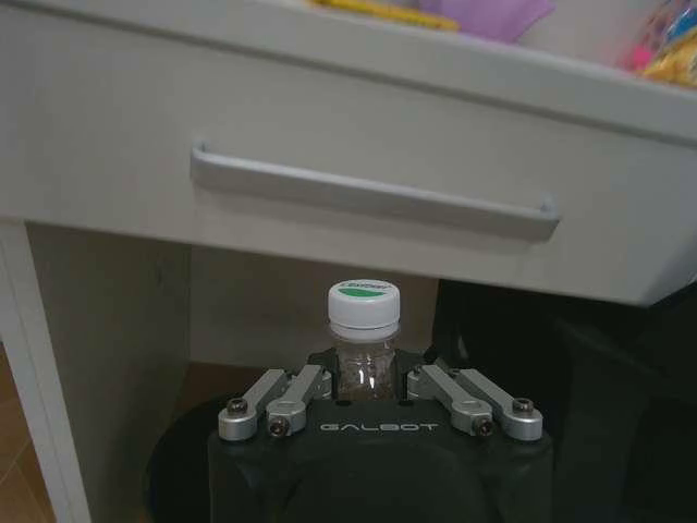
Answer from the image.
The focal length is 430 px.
> How far is the spot at pixel (x=98, y=213) beyond the spot at pixel (x=366, y=60) as seen from the camera (m)?
0.036 meters.
> How far away does the spot at pixel (x=414, y=107) sit from the point where this was shot (m)?
That's 0.252 meters.
> does the spot at pixel (x=237, y=124) exceed 0.13 meters in distance from the camera
Yes
> dist the spot at pixel (x=98, y=213) to the spot at pixel (x=414, y=107) (m)?
Roughly 0.208 meters.
> I'd like to know the distance between the spot at pixel (x=425, y=129) and the spot at pixel (x=205, y=83). Report lengths in m.
It's about 0.131 meters.
